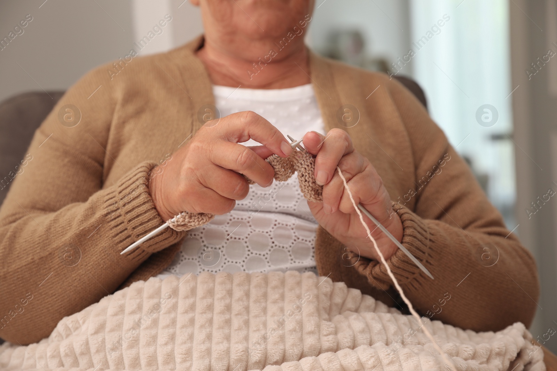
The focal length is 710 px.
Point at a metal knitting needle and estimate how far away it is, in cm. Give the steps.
Pixel: (166, 224)
Endpoints: (119, 254), (302, 139)
Size in the image = √((302 − 119)² + (254 − 139)²) = 216 px
Real size ≈ 24.8 cm
Depth = focal length × real size / size in the image = 710 × 24.8 / 216 = 81.5 cm
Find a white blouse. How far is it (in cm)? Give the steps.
Pixel: (262, 209)
Endpoints: (239, 271), (291, 89)
Size in the image = √((291 − 239)² + (271 − 89)²) = 189 px
Real size ≈ 25.1 cm
Depth = focal length × real size / size in the image = 710 × 25.1 / 189 = 94.3 cm
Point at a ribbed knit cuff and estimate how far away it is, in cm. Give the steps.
Pixel: (136, 215)
Endpoints: (126, 174), (146, 256)
Size in the image = √((146 − 126)² + (256 − 174)²) = 84 px
Real size ≈ 10.1 cm
Depth = focal length × real size / size in the image = 710 × 10.1 / 84 = 85.4 cm
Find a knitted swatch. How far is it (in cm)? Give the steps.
Pixel: (281, 175)
Endpoints: (170, 226), (314, 166)
Size in the image = √((314 − 170)² + (226 − 166)²) = 156 px
Real size ≈ 17.5 cm
Depth = focal length × real size / size in the image = 710 × 17.5 / 156 = 79.6 cm
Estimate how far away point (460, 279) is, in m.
0.917
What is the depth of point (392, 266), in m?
0.871
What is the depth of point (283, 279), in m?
0.843
